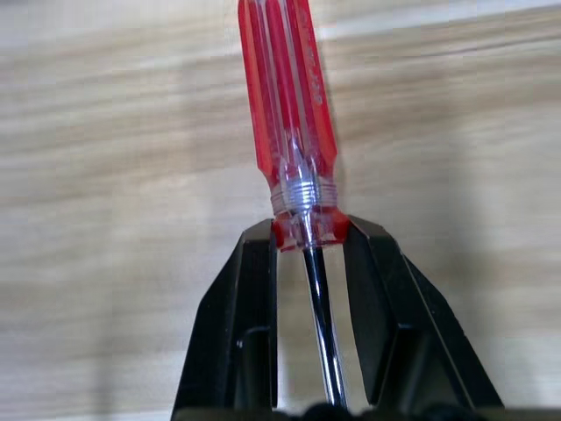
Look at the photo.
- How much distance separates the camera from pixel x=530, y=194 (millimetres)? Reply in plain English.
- Along the camera's viewing axis, pixel x=530, y=194 is 120mm out.
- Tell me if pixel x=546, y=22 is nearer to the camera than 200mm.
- Yes.
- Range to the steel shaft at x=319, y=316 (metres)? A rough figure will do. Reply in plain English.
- The depth of the steel shaft at x=319, y=316 is 0.10m.
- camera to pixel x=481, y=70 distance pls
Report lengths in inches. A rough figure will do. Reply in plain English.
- From the lens, pixel x=481, y=70 is about 5in away.
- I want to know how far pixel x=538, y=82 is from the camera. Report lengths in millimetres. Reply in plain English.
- Pixel x=538, y=82 has a depth from the camera of 129mm.
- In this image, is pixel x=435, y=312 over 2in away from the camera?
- Yes.
